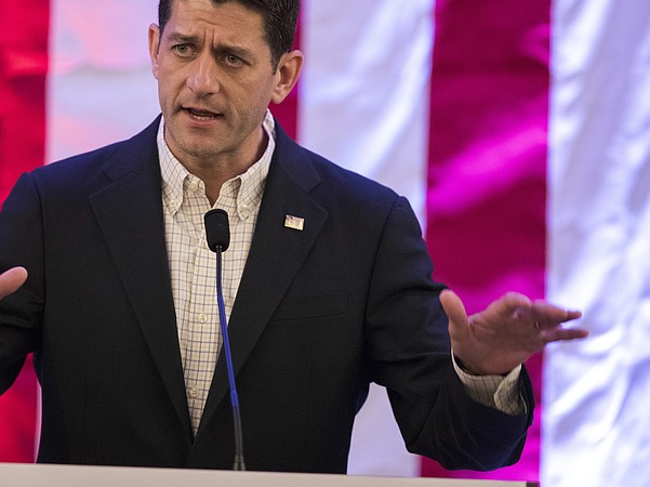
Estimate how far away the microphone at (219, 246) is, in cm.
1013.1
